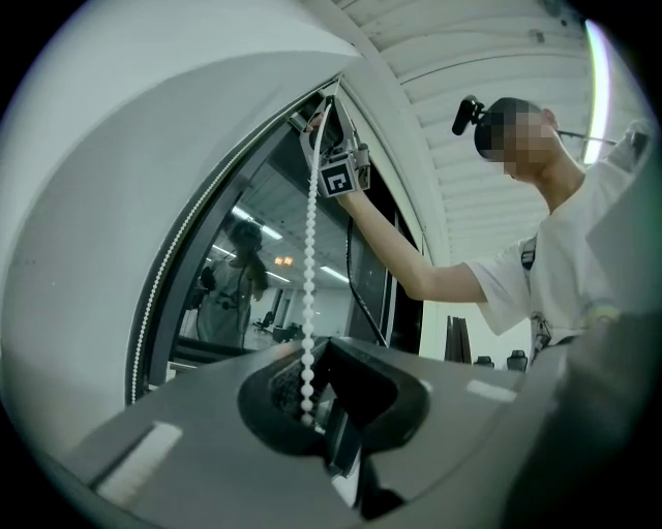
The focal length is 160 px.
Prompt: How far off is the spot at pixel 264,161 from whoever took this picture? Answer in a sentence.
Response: It's roughly 290 mm from the lens.

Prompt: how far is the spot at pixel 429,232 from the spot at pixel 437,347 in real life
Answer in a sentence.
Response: That's roughly 1827 mm.

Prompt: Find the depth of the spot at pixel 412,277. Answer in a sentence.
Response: That's 304 mm.

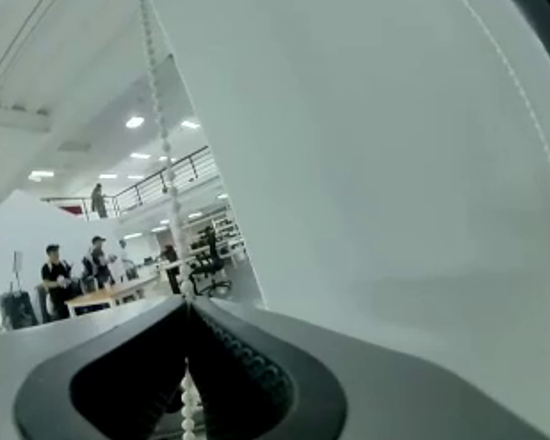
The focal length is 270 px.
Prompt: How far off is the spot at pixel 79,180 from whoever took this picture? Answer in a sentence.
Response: It's roughly 3262 mm from the lens.

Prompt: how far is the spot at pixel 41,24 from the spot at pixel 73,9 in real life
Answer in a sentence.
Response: That's roughly 210 mm.

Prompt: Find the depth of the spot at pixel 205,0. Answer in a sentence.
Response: That's 175 mm.

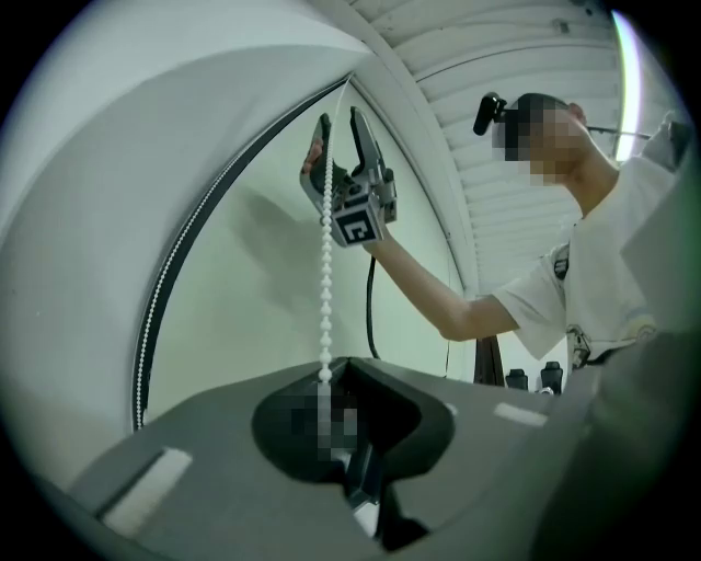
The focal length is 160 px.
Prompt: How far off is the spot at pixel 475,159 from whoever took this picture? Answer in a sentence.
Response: It's roughly 982 mm from the lens.

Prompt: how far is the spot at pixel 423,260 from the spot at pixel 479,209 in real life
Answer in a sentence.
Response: That's roughly 1304 mm.

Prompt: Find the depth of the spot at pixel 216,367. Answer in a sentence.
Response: That's 168 mm.

